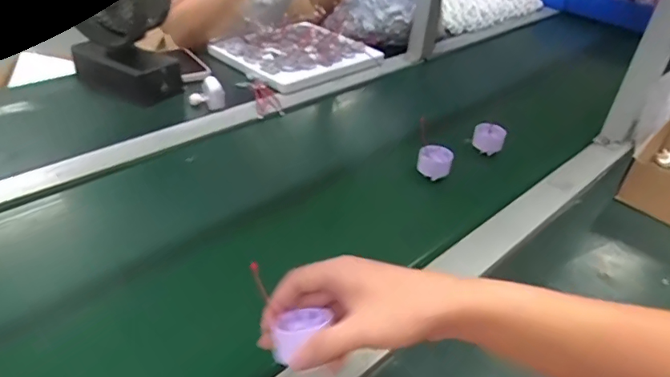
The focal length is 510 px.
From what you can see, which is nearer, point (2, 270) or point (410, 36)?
point (2, 270)

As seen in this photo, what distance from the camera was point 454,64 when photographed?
114.8 cm

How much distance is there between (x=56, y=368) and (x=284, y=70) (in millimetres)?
634

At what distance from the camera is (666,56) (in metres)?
0.73

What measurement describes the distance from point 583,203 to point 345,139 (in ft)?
1.62

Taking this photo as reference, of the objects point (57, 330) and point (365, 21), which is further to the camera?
point (365, 21)

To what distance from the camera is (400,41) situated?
41.25 inches

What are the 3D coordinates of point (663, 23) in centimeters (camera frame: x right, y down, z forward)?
(43.5, -21.8, 67.4)

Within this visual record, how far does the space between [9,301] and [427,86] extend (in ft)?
2.96

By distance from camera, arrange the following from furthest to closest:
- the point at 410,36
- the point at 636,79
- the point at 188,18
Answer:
the point at 410,36 > the point at 188,18 > the point at 636,79

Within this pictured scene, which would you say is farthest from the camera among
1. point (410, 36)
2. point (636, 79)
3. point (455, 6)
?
point (455, 6)

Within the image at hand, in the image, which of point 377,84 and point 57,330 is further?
point 377,84

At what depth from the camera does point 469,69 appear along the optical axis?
1156 mm

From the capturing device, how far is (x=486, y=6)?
128.2 centimetres

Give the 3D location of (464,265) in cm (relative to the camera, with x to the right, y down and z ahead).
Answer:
(18.7, 11.2, 73.7)

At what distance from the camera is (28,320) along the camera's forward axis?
2.698 ft

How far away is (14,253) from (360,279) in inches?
26.98

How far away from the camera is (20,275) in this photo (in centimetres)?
81.8

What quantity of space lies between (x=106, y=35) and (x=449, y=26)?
28.57 inches

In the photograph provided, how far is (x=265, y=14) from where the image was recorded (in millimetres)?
1116

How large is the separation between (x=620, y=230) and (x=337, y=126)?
56.6 centimetres

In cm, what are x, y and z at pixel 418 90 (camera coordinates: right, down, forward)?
(19.0, -22.3, 115.6)

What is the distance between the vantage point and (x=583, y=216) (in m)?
0.74
